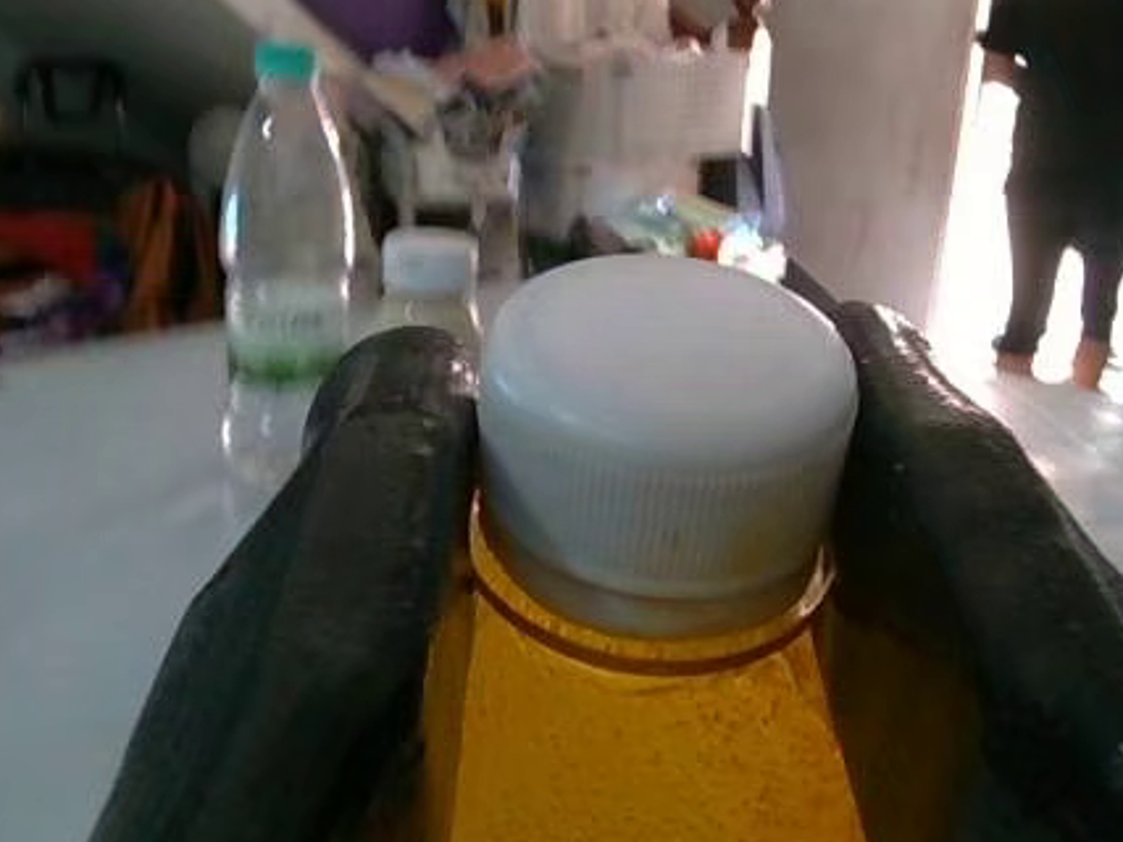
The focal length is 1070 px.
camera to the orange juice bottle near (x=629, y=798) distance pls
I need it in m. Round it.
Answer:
0.08 metres
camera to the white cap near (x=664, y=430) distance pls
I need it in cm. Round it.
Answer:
7 centimetres
